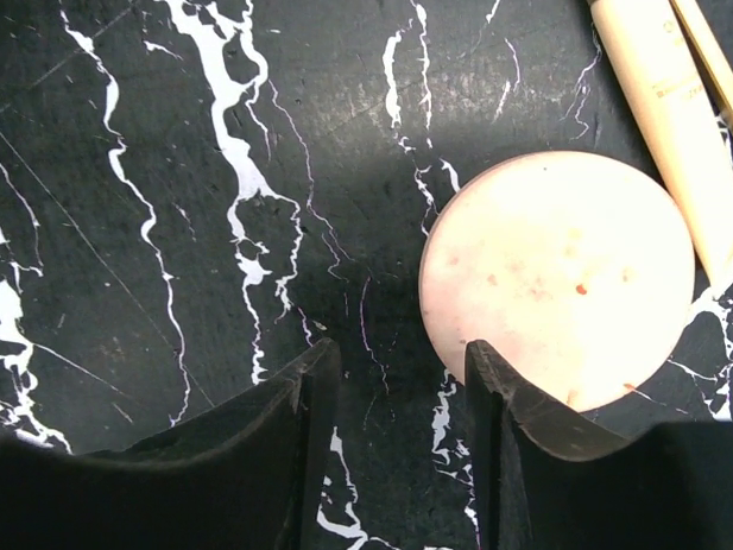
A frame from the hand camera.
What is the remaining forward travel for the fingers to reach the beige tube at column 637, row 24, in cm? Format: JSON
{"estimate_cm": 6.5}
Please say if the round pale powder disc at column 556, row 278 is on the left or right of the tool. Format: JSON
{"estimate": "right"}
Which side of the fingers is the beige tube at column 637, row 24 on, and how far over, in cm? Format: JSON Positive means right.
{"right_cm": 6.8}
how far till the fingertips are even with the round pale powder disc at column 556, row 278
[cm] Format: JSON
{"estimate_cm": 2.4}
